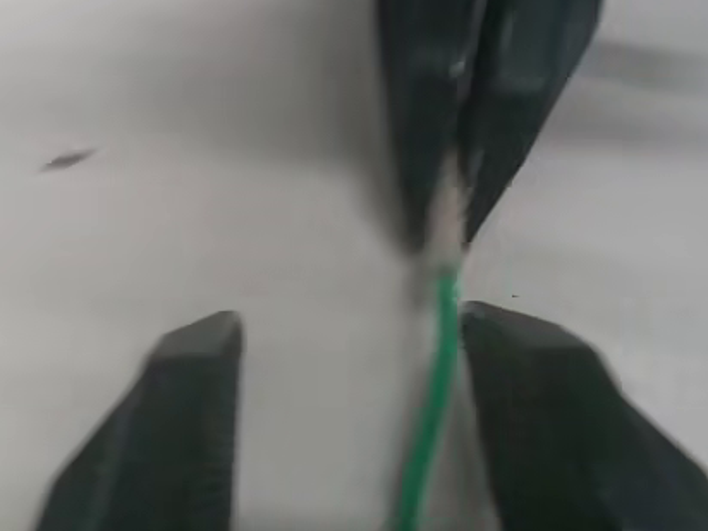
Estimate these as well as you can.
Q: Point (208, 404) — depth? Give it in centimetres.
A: 6.9 cm
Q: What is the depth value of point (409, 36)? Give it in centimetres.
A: 9.9 cm
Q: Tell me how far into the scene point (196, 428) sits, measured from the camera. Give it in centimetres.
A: 6.7 cm
